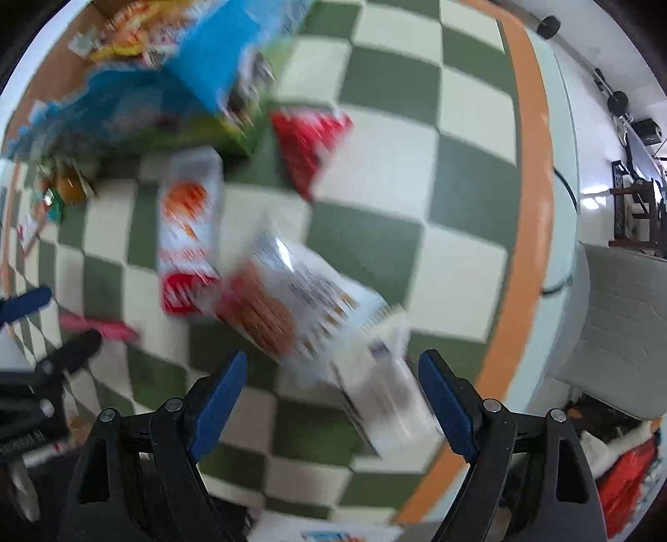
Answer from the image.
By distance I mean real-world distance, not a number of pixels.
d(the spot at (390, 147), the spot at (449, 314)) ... 12.4 centimeters.
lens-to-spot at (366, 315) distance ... 16.7 centimeters.
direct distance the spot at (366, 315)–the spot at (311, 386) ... 6.8 centimeters.
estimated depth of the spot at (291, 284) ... 16.3 centimeters.
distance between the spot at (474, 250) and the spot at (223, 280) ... 18.1 centimeters.
